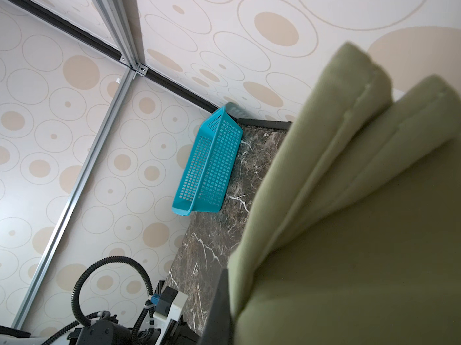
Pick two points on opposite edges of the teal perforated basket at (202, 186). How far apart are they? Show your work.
Actual size ≈ 30.0 cm
Edge pixels: (195, 210), (228, 115)
Size in pixels = sqrt((228 - 195)^2 + (210 - 115)^2) = 101 px
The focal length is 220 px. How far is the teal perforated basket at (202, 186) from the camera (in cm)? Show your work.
Distance from the camera = focal length * actual size / size in pixels = 220 * 30.0 / 101 = 65.3 cm
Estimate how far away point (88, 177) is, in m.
0.783
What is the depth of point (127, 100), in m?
0.812
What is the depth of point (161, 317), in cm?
38.1
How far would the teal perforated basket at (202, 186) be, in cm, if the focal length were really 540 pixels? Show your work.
Distance from the camera = focal length * actual size / size in pixels = 540 * 30.0 / 101 = 160.4 cm
